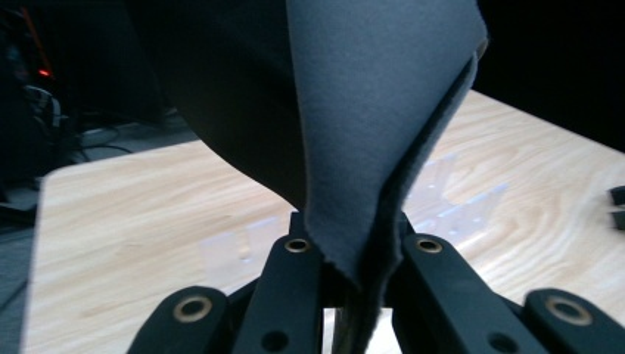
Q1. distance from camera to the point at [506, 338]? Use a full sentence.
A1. The distance between the lens and the point at [506, 338] is 0.05 metres.

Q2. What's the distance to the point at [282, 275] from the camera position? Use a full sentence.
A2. The point at [282, 275] appears at a camera distance of 0.07 metres.

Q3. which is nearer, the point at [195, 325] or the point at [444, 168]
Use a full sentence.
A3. Of the point at [444, 168] and the point at [195, 325], the one nearer the lens is the point at [195, 325].

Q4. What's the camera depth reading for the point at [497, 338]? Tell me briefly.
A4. The depth of the point at [497, 338] is 0.05 metres.

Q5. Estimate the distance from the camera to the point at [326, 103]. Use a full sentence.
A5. The z-distance from the camera to the point at [326, 103] is 0.06 metres.

